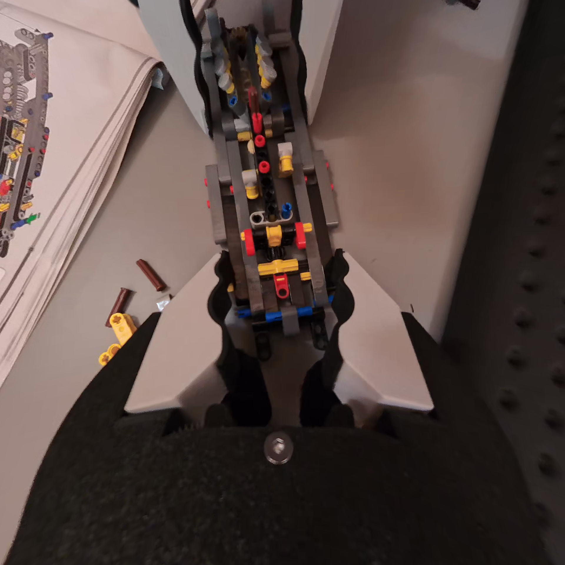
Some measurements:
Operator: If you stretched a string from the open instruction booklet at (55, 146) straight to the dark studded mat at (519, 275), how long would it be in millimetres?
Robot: 292mm
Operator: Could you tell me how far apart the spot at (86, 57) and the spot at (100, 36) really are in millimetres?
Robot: 38mm
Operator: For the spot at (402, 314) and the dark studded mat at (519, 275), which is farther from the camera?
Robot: the dark studded mat at (519, 275)
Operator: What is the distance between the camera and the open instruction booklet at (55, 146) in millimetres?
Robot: 153mm
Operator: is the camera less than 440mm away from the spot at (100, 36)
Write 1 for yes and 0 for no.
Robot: 1
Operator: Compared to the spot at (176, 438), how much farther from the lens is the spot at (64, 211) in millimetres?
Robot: 96mm
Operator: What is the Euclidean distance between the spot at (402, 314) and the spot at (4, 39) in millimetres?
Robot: 291mm
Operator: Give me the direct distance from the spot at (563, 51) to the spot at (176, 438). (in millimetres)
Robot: 316mm
